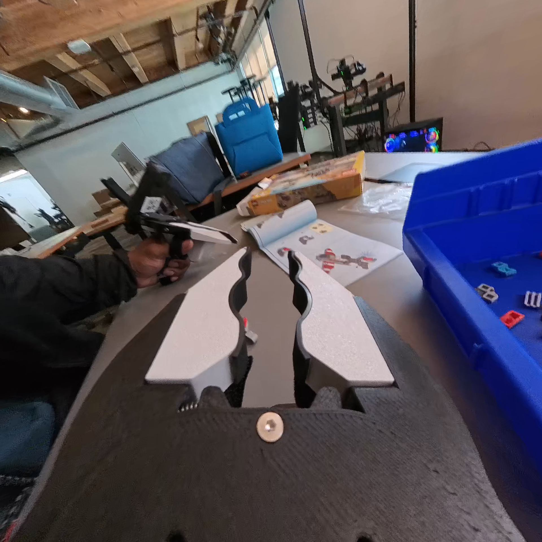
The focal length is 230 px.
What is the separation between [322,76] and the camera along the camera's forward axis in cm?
375.3

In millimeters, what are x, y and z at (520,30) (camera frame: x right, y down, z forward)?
(1861, -1788, 1693)

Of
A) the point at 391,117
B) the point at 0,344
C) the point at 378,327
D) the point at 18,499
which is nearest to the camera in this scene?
the point at 378,327

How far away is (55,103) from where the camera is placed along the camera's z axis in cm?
422.2

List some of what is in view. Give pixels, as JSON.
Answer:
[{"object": "plane", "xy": [248, 331]}]

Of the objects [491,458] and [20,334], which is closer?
[491,458]

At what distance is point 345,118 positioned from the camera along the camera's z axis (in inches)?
106.04

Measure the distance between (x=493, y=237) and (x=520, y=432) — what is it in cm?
17.9

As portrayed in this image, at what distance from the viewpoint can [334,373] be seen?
0.07 metres

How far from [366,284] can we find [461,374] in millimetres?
117

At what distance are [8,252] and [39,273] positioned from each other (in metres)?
2.51

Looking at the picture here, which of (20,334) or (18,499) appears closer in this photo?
(18,499)

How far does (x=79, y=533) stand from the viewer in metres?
0.04

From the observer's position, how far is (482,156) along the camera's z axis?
188 mm

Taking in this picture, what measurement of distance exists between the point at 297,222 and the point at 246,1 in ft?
21.97

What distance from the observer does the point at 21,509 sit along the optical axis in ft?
0.61

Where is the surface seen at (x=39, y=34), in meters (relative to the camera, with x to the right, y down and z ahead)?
(-3.276, -3.344, 3.212)

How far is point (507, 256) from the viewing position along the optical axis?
22.1 cm
